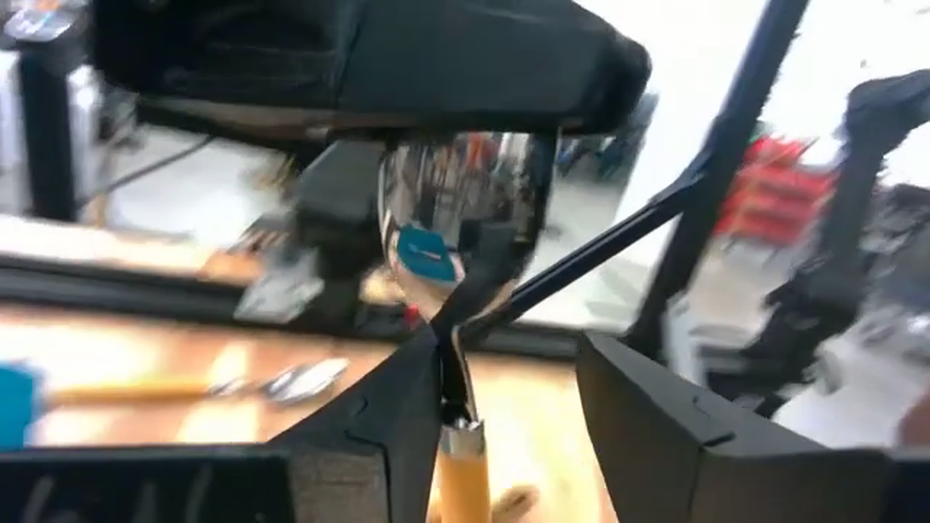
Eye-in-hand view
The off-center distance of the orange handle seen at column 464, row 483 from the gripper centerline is 1 centimetre to the left.
